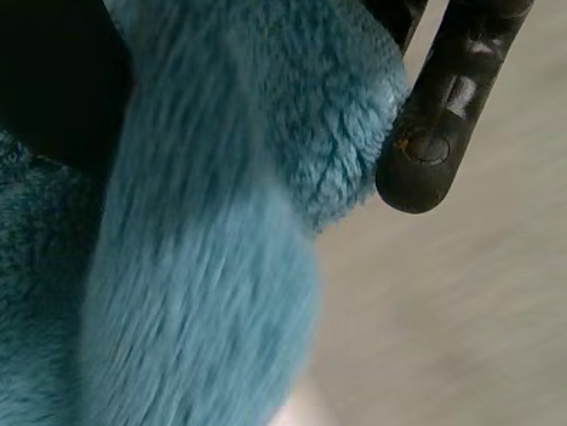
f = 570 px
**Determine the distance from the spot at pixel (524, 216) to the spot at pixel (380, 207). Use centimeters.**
13.4 centimetres

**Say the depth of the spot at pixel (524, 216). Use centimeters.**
54.7 centimetres

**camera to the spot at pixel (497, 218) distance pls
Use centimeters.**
55.4 centimetres

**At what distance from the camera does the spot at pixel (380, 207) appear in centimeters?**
58.4 centimetres

